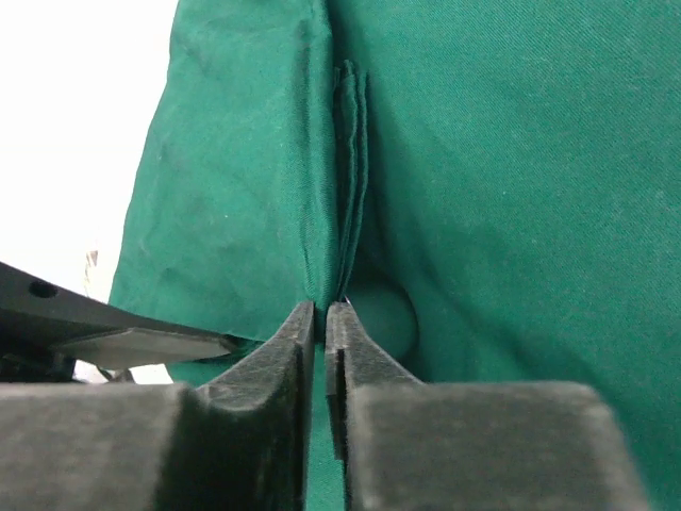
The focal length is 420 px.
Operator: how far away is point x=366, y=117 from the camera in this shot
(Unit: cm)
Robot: 20.4 centimetres
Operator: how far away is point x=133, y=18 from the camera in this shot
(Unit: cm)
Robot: 42.7 centimetres
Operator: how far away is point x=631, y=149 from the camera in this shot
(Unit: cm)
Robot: 12.5 centimetres
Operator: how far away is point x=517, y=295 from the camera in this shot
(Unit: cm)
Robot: 15.5 centimetres
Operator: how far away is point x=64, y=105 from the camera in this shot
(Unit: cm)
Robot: 50.0 centimetres
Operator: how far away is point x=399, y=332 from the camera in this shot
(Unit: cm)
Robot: 18.0 centimetres
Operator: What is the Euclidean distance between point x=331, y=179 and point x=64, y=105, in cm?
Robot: 49.2 centimetres
